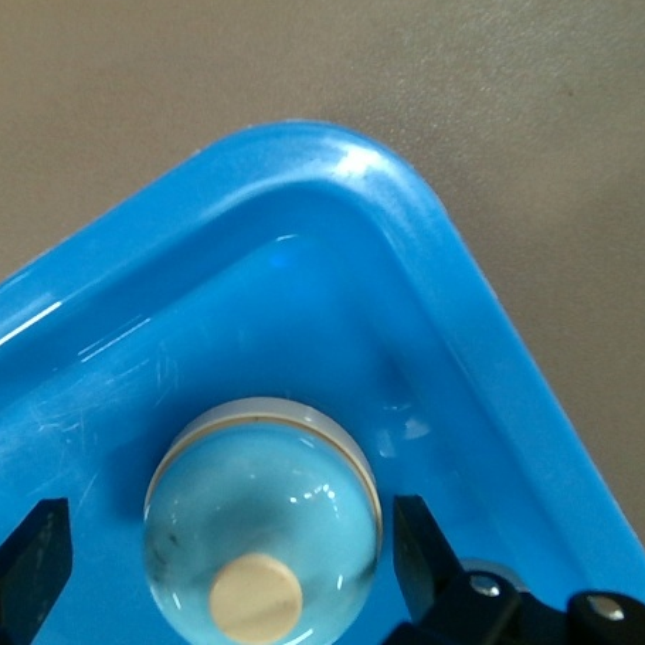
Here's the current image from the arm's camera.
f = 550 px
Does the blue tray at (289, 265) lie on the left-hand or right-hand side of the gripper?
right
I'm the arm. In my wrist camera, how far is the blue tray at (289, 265) above or below where I'm pointing, in centimetres?
up: 7.2
